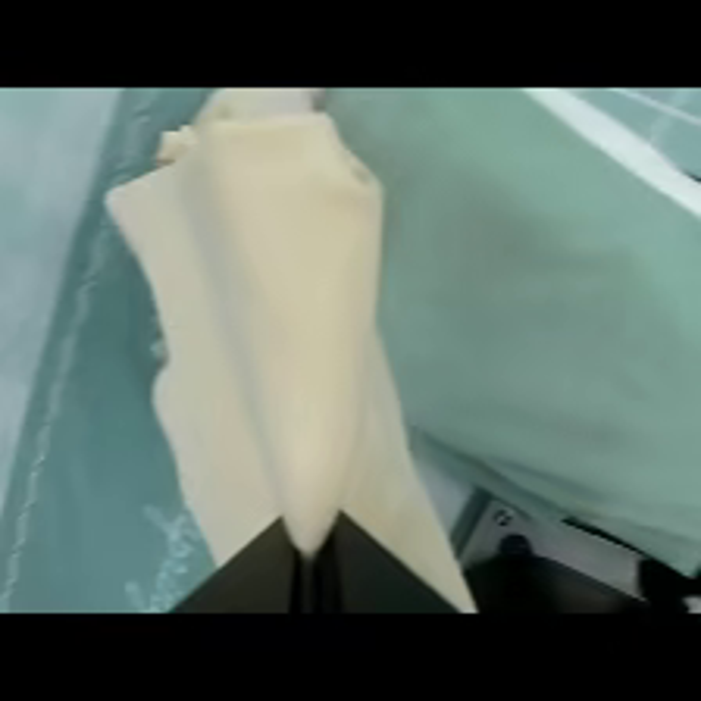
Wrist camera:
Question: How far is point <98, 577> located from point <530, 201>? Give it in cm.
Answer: About 41.0 cm.

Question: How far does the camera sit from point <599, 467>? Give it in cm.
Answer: About 42.3 cm.

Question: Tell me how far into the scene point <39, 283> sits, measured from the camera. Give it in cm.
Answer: About 51.1 cm.

